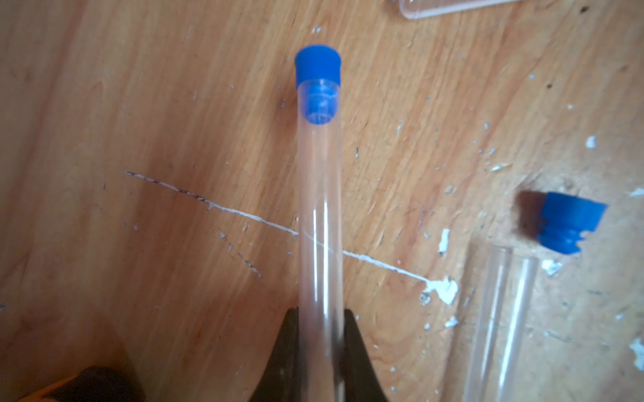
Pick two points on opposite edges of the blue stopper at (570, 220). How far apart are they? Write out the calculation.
Real size ≈ 2.0 cm
Endpoints: (562, 253), (577, 197)
Size in pixels = √((577 − 562)² + (253 − 197)²) = 58 px
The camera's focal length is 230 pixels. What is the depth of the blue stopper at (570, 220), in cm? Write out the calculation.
Distance = focal length × real size ÷ size in pixels = 230 × 2.0 ÷ 58 = 7.9 cm
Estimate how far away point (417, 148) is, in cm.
10.2
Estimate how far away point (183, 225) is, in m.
0.12
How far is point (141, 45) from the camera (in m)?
0.12
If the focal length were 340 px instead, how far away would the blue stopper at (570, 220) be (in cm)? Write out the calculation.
Distance = focal length × real size ÷ size in pixels = 340 × 2.0 ÷ 58 = 11.7 cm
